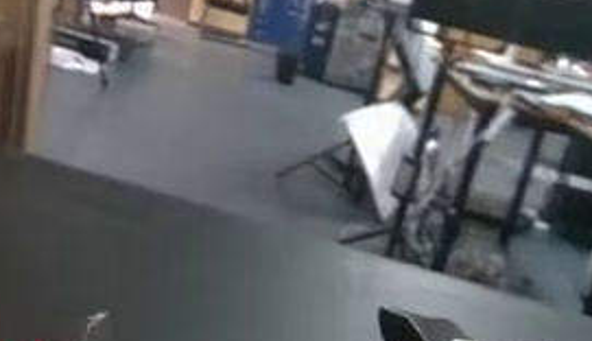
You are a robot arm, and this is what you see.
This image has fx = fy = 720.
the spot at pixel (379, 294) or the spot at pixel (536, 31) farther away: The spot at pixel (536, 31)
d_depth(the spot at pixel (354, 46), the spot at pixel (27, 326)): 5.90 metres
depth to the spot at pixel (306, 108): 5.16 metres
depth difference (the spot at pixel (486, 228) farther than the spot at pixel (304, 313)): 3.00 metres
